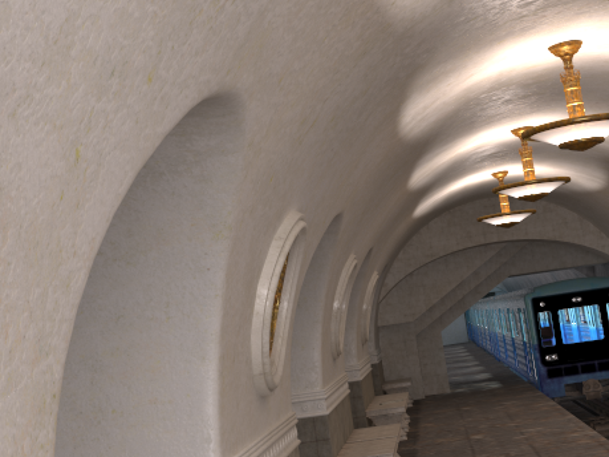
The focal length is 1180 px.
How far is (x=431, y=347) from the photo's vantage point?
88.3 feet

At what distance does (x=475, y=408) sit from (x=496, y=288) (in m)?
42.1

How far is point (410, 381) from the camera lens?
79.6 ft

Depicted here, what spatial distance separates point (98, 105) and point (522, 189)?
11.9 metres

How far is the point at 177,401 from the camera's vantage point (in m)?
6.22

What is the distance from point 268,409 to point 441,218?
16.9 m

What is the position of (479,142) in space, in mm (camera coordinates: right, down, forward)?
(2303, -1127, 15405)

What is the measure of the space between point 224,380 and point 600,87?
7.38m

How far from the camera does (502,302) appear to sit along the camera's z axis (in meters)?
33.1

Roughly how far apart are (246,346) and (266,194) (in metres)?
1.07

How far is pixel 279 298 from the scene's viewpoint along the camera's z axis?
26.8 feet

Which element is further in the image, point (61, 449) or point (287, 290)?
point (287, 290)

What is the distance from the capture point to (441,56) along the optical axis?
875 centimetres

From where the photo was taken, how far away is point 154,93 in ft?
12.4

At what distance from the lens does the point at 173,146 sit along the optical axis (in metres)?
5.40

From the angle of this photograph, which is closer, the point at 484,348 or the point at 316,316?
the point at 316,316

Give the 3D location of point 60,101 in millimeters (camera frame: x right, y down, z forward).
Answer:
(-627, -326, 3016)

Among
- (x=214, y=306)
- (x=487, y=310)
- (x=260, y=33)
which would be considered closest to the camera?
(x=260, y=33)

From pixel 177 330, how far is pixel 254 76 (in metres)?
1.73

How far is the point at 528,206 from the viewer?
24460mm

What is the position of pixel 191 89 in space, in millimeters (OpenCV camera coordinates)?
(-403, -496, 4186)

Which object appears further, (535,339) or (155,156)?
(535,339)

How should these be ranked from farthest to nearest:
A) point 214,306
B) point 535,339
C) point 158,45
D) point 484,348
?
point 484,348 > point 535,339 > point 214,306 > point 158,45
